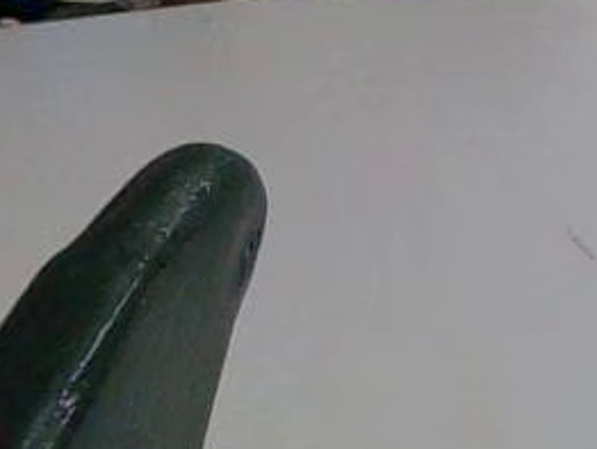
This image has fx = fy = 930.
depth reading for the point at (90,393): 6.9cm
less depth (the point at (35,431) vs the point at (176,206)): the point at (35,431)
the point at (69,265) distance from viewpoint: 8.0cm
